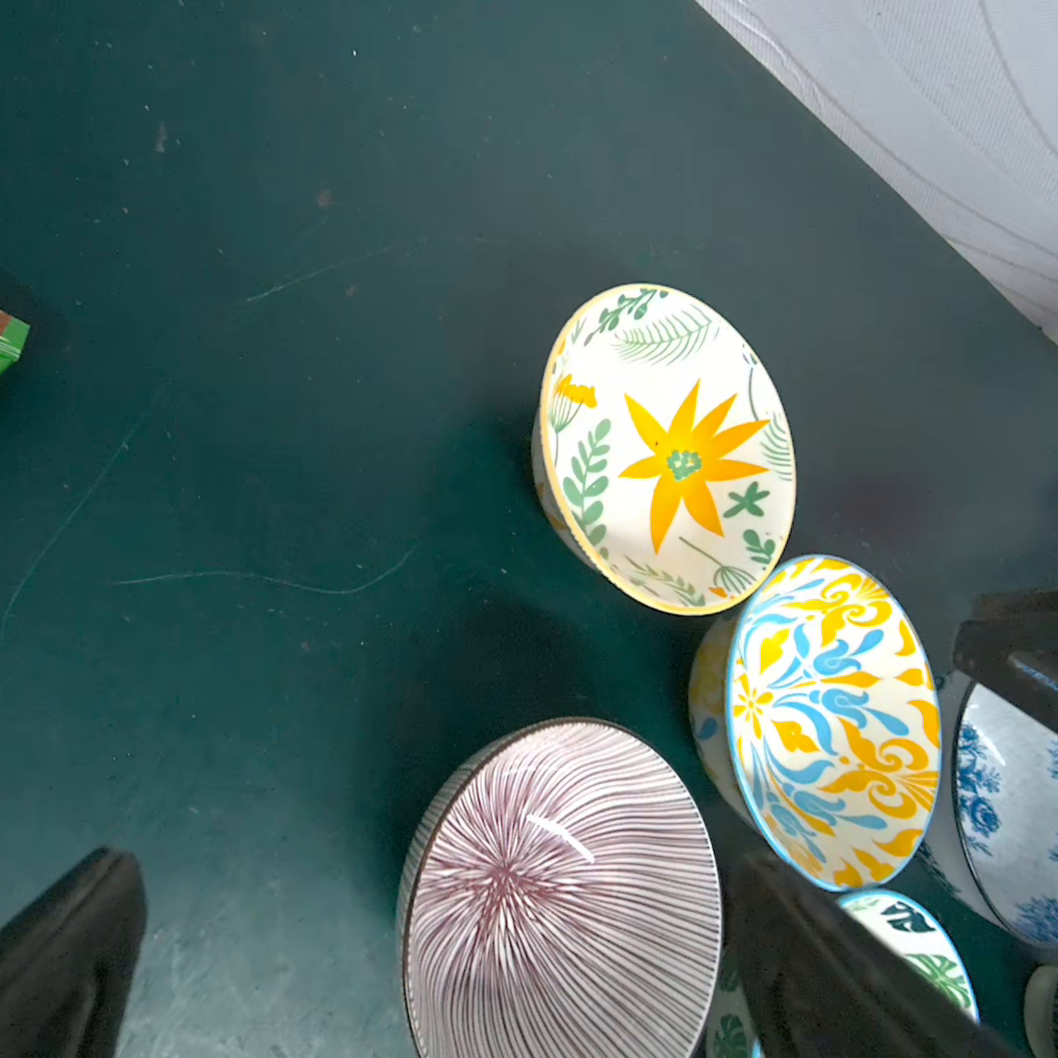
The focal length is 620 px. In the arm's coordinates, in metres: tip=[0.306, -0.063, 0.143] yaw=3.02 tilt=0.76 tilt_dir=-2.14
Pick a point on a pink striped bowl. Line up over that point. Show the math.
Pink striped bowl: at (560, 911)
Going straight down, the gripper lands at: (291, 771)
Gap right in the image: about 0.097 m
Gap up in the image: about -0.049 m
Image right, in the arm's axes = (cos(yaw), sin(yaw)) = (cos(3.02), sin(3.02)) = (-0.993, 0.121)
Image up, in the arm's axes = (-sin(yaw), cos(yaw)) = (-0.121, -0.993)
Move = gap right * image right + gap up * image up = 0.097 * (-0.993, 0.121) + (-0.049) * (-0.121, -0.993) = (-0.090, 0.060) m
Target = tip + move = (0.306, -0.063) + (-0.090, 0.060) = (0.216, -0.003) m
Distance to move = sqrt((-0.090)^2 + 0.060^2) = 0.108 m
Already lined up (within 0.02 m)? 0.108 >= 0.02, so no
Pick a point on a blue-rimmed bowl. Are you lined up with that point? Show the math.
Blue-rimmed bowl: at (1016, 849)
Going straight down, the gripper lands at: (291, 771)
Gap right in the image: about 0.337 m
Gap up in the image: about -0.047 m
Image right, in the arm's axes = (cos(yaw), sin(yaw)) = (cos(3.02), sin(3.02)) = (-0.993, 0.121)
Image up, in the arm's axes = (-sin(yaw), cos(yaw)) = (-0.121, -0.993)
Move = gap right * image right + gap up * image up = 0.337 * (-0.993, 0.121) + (-0.047) * (-0.121, -0.993) = (-0.329, 0.087) m
Target = tip + move = (0.306, -0.063) + (-0.329, 0.087) = (-0.023, 0.024) m
Distance to move = sqrt((-0.329)^2 + 0.087^2) = 0.340 m
Lined up (within 0.02 m)? 0.340 >= 0.02, so no
